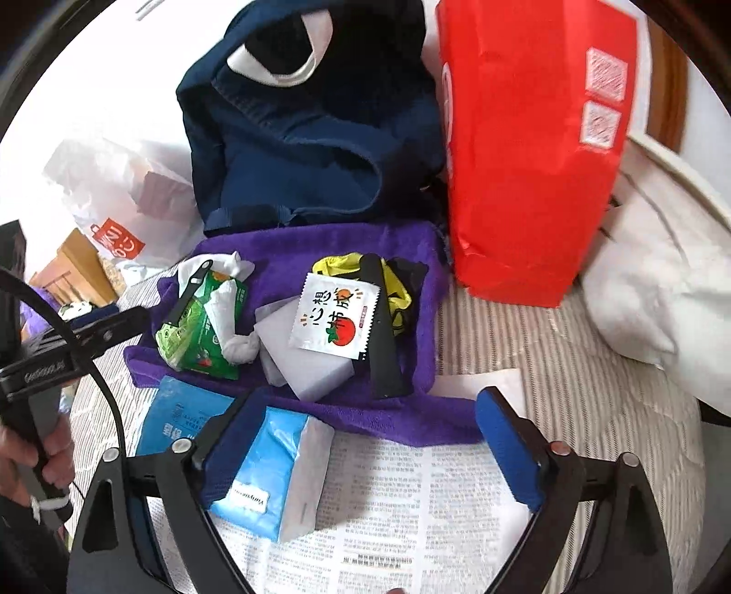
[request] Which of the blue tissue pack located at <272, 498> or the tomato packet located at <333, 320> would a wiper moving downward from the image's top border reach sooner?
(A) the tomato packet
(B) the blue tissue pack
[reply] A
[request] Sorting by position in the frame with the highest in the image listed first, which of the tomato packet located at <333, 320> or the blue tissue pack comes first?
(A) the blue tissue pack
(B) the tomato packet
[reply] B
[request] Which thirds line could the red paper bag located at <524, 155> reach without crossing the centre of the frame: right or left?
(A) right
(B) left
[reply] A
